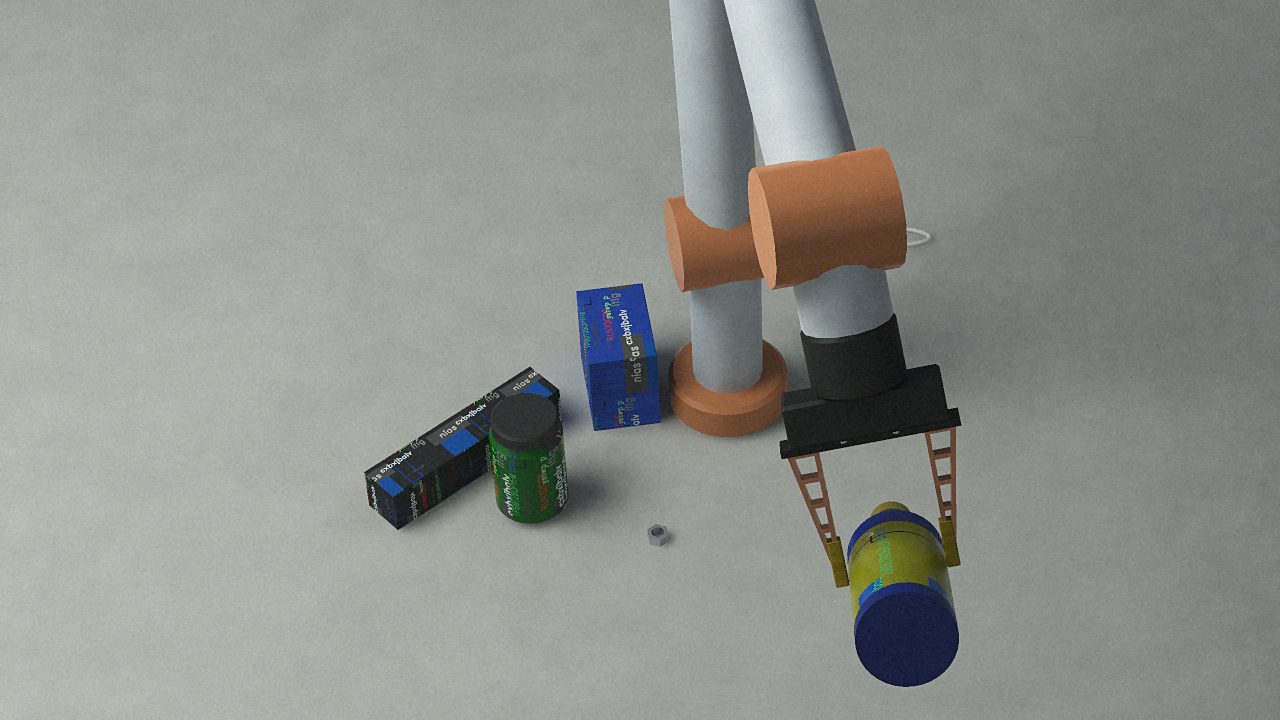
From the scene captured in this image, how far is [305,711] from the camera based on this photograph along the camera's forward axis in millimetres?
2356

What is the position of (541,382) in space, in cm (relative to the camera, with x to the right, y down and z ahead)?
(-8.4, 1.9, 254.7)

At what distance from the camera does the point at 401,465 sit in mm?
2484

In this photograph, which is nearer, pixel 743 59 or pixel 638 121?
pixel 743 59

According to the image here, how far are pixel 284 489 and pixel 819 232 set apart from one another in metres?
0.816

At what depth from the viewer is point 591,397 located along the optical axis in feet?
8.309

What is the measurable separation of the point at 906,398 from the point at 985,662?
512 millimetres

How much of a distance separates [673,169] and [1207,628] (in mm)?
714

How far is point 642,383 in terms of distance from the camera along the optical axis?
2.529m

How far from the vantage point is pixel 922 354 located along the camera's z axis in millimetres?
2612

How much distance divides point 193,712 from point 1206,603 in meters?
0.812

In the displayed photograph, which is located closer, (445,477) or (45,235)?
(445,477)

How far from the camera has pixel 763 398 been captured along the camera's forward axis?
8.310 ft

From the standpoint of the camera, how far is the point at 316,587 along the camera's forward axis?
2448 millimetres

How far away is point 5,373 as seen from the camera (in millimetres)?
2643

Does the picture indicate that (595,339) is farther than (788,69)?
Yes

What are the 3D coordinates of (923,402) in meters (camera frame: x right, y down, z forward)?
(0.181, 0.027, 1.910)
